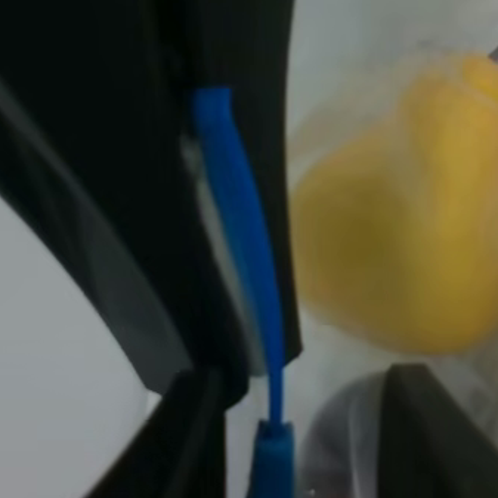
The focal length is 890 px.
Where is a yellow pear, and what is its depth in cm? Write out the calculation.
Location: (402, 217)
Edges: (400, 101), (409, 351)
Span in pixels = √((409 − 400)² + (351 − 101)²) = 250 px
True span ≈ 6.6 cm
Distance = focal length × true span ÷ span in pixels = 890 × 6.6 ÷ 250 = 23.5 cm
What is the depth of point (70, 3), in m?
0.088
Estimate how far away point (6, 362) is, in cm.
46.4
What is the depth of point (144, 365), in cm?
12.9
